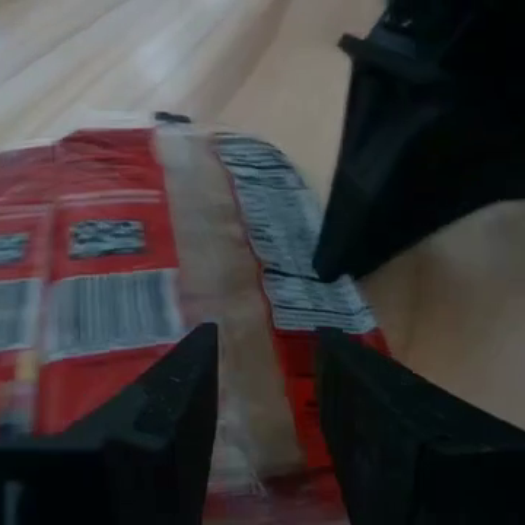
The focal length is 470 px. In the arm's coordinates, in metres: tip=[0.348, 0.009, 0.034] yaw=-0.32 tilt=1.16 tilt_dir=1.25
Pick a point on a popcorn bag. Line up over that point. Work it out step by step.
Popcorn bag: pixel (140, 231)
Spot straight below the gripper: (265, 421)
Error right in the picture ≈ -0.044 m
Error up in the picture ≈ 0.071 m
Picture right, in the arm's axes = (cos(yaw), sin(yaw)) = (cos(-0.32), sin(-0.32)) = (0.949, -0.315)
Picture up, in the arm's axes = (-sin(yaw), cos(yaw)) = (0.315, 0.949)
Move = error right * picture right + error up * picture up = -0.044 * (0.949, -0.315) + 0.071 * (0.315, 0.949) = (-0.019, 0.081) m
Goal = tip + move = (0.348, 0.009) + (-0.019, 0.081) = (0.329, 0.090) m
Distance to move = sqrt((-0.019)^2 + 0.081^2) = 0.083 m
Lined up already (within 0.02 m)? 0.083 >= 0.02, so no
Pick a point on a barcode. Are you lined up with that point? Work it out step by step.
Barcode: pixel (114, 311)
Spot straight below the gripper: (265, 421)
Error right in the picture ≈ -0.047 m
Error up in the picture ≈ 0.035 m
Picture right, in the arm's axes = (cos(yaw), sin(yaw)) = (cos(-0.32), sin(-0.32)) = (0.949, -0.315)
Picture up, in the arm's axes = (-sin(yaw), cos(yaw)) = (0.315, 0.949)
Move = error right * picture right + error up * picture up = -0.047 * (0.949, -0.315) + 0.035 * (0.315, 0.949) = (-0.034, 0.048) m
Goal = tip + move = (0.348, 0.009) + (-0.034, 0.048) = (0.314, 0.057) m
Distance to move = sqrt((-0.034)^2 + 0.048^2) = 0.059 m
Lined up (within 0.02 m)? 0.059 >= 0.02, so no
